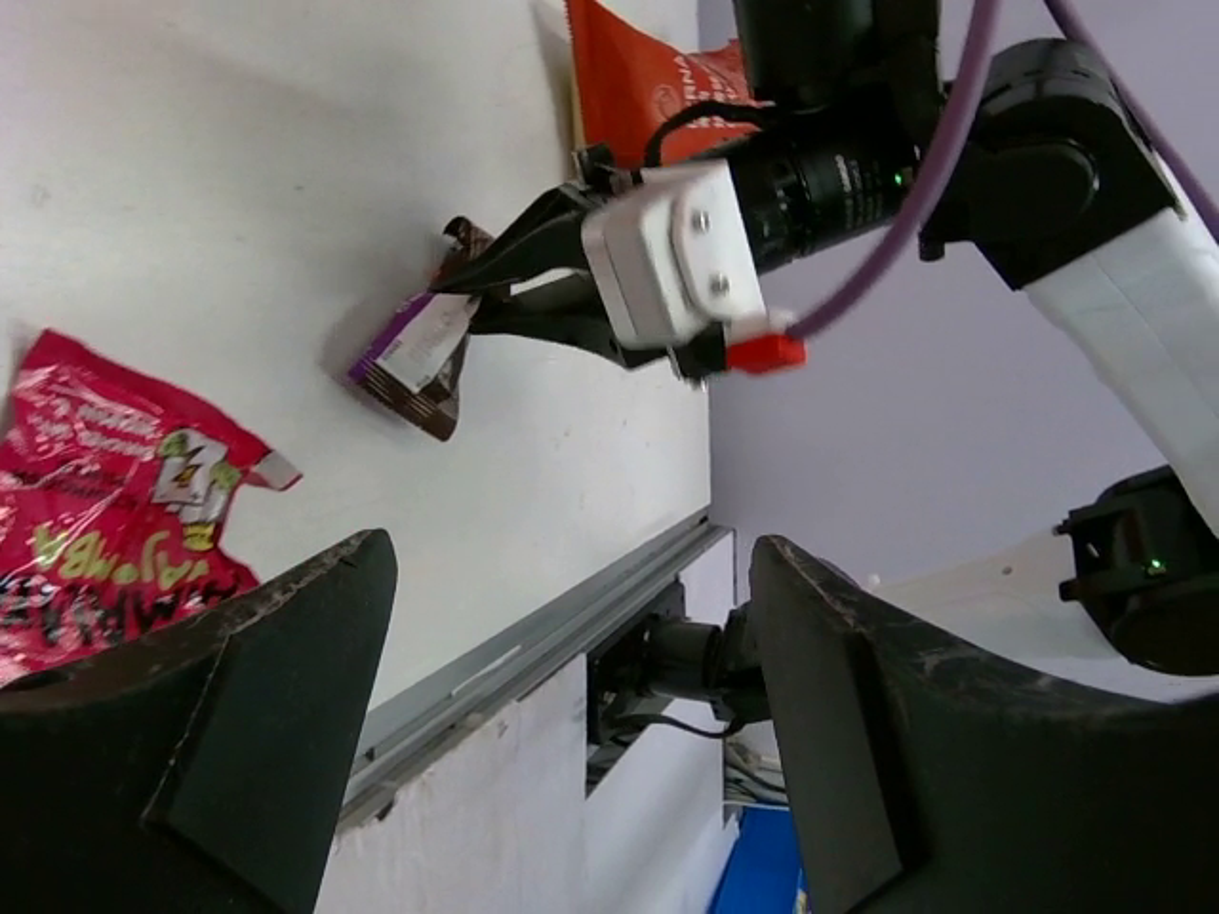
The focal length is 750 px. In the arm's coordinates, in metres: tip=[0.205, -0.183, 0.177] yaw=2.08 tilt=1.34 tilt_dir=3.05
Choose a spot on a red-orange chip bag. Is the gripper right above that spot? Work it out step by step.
Red-orange chip bag: pixel (637, 80)
Where the gripper would land: (84, 532)
Gap right in the picture: about 0.282 m
Gap up in the picture: about 0.267 m
Picture right, in the arm's axes = (cos(yaw), sin(yaw)) = (cos(2.08), sin(2.08)) = (-0.487, 0.873)
Picture up, in the arm's axes = (-sin(yaw), cos(yaw)) = (-0.873, -0.487)
Move = gap right * picture right + gap up * picture up = 0.282 * (-0.487, 0.873) + 0.267 * (-0.873, -0.487) = (-0.370, 0.116) m
Target = tip + move = (0.205, -0.183) + (-0.370, 0.116) = (-0.165, -0.067) m
Length of the move = sqrt((-0.370)^2 + 0.116^2) = 0.388 m
Lined up (within 0.02 m)? 0.388 >= 0.02, so no
